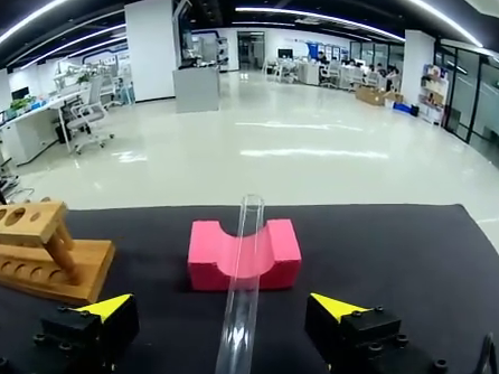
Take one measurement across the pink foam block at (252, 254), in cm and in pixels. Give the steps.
True size: about 7.9 cm
Edges: (188, 256), (300, 254)
Size in pixels = sqrt((300 - 188)^2 + (256 - 254)^2) = 112 px
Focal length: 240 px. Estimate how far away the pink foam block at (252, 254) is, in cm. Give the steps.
Depth = focal length * true size / size in pixels = 240 * 7.9 / 112 = 16.9 cm
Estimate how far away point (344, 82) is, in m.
5.05
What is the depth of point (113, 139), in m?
2.78
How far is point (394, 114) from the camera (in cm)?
384.3
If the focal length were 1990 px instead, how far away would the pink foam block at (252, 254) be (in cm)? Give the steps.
Depth = focal length * true size / size in pixels = 1990 * 7.9 / 112 = 140.4 cm
